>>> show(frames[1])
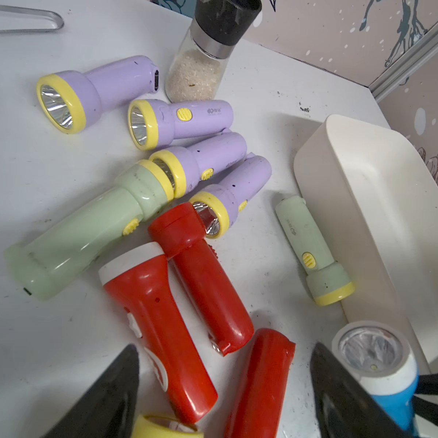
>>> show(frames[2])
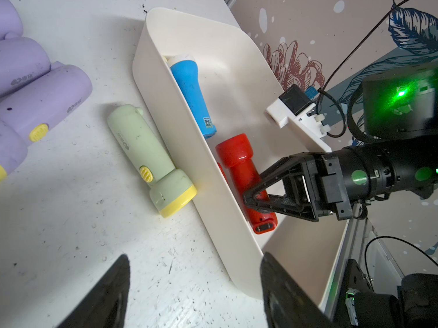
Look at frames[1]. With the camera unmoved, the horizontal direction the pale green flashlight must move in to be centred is left.
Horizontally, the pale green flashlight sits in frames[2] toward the left.
